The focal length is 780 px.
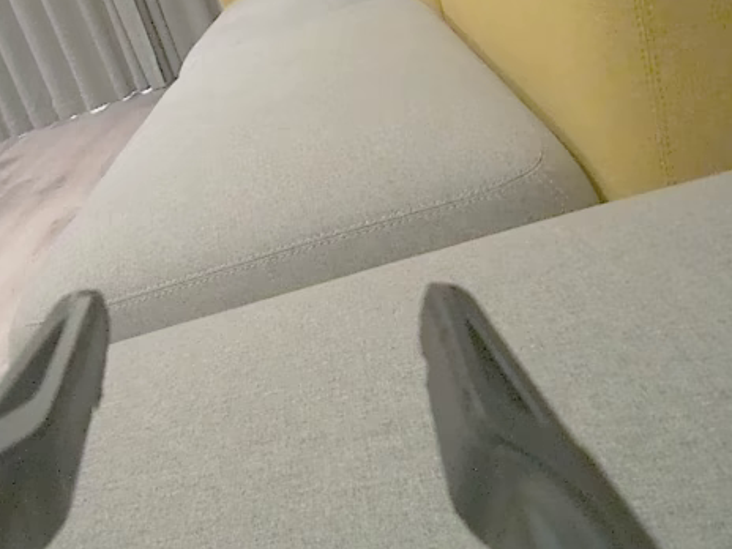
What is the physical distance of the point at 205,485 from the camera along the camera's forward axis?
0.330 meters

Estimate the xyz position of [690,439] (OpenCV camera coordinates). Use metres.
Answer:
(0.110, 0.056, 0.285)

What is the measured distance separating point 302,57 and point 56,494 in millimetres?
1184

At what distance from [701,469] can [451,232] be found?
1.289 feet

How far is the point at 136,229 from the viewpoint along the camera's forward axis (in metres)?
0.743

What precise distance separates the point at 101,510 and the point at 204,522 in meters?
0.057

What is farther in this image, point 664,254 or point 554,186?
point 554,186

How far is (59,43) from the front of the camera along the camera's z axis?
11.956 feet

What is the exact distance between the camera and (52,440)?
81 mm

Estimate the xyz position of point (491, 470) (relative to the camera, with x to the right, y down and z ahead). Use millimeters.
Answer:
(13, 20, 84)

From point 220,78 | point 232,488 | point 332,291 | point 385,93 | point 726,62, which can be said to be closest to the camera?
point 232,488

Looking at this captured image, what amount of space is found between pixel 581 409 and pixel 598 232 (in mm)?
163

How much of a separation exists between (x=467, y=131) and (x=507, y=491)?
2.221ft

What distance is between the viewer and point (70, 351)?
9.2 centimetres

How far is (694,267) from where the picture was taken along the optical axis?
0.382m

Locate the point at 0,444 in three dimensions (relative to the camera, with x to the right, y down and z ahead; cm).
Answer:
(-3.8, 1.8, 7.8)

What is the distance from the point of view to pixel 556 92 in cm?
74.4

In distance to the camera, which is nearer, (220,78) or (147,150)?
(147,150)

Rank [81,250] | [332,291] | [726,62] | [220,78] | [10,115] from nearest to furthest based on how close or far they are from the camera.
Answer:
1. [332,291]
2. [726,62]
3. [81,250]
4. [220,78]
5. [10,115]

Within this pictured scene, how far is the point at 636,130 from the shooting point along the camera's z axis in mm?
610

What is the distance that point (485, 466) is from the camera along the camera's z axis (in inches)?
3.32

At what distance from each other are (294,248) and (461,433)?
1.897 feet

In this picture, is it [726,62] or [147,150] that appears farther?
[147,150]
